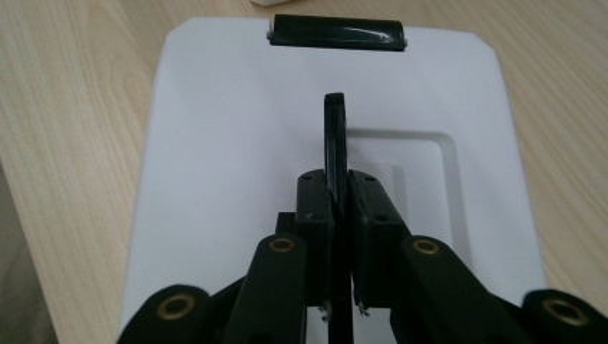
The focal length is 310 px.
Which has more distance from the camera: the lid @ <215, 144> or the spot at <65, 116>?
spot at <65, 116>

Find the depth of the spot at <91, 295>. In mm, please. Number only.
146

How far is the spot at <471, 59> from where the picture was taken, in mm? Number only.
168

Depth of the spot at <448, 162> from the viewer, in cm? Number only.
15.6

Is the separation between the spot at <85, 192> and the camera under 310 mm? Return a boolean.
True

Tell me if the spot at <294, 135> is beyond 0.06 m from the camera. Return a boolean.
True

